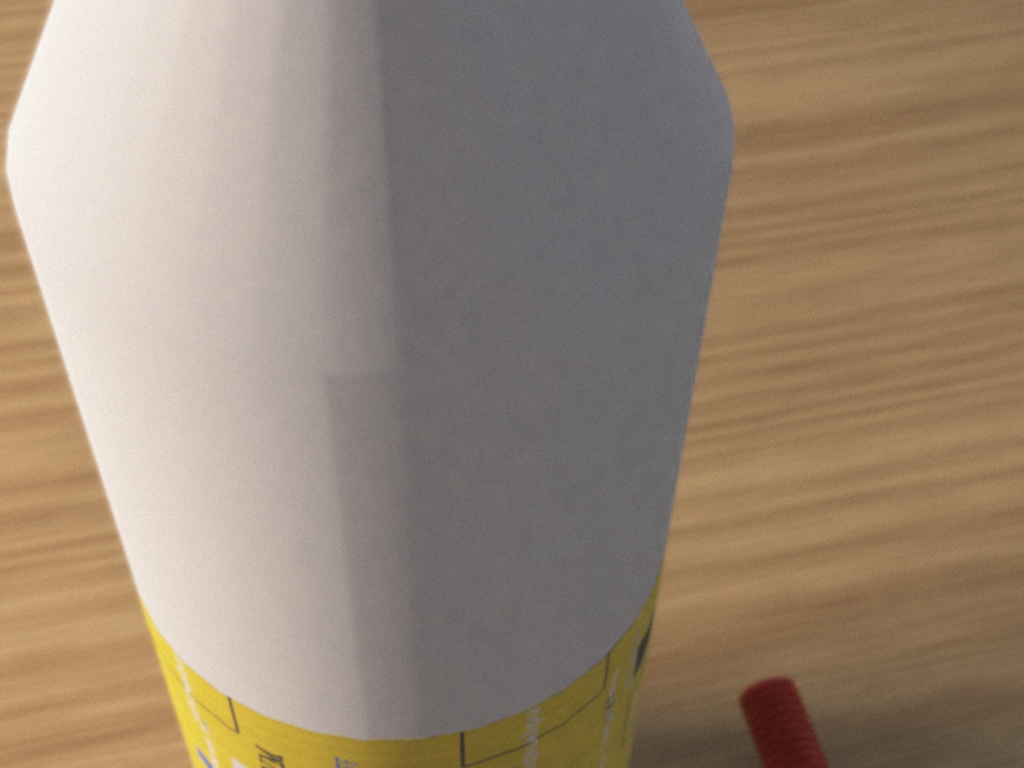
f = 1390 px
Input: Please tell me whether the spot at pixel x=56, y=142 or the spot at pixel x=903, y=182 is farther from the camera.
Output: the spot at pixel x=903, y=182
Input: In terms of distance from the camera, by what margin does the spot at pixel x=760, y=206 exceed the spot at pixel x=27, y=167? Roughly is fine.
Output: approximately 0.36 m
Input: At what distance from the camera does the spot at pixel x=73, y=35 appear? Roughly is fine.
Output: approximately 0.15 m
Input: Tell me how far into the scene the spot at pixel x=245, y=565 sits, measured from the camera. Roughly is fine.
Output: approximately 0.17 m
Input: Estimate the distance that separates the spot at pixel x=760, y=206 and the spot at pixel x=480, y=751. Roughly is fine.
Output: approximately 0.35 m
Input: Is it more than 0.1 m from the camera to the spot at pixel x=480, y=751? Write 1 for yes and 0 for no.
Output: 1
